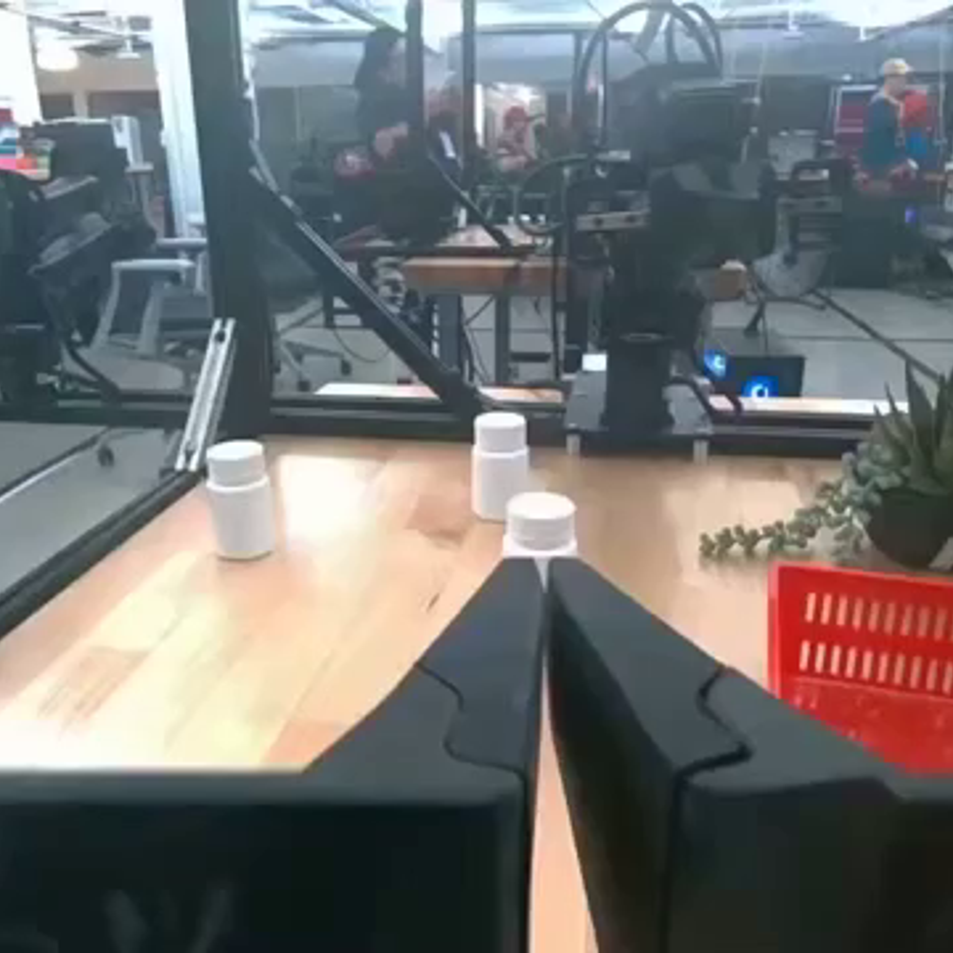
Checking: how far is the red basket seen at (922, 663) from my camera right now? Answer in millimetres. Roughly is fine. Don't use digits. Three hundred ninety-eight millimetres
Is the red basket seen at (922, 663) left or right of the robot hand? Right
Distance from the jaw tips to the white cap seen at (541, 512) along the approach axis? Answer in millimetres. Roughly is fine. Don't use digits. Three hundred eighteen millimetres
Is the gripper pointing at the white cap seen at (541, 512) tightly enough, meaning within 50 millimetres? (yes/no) No
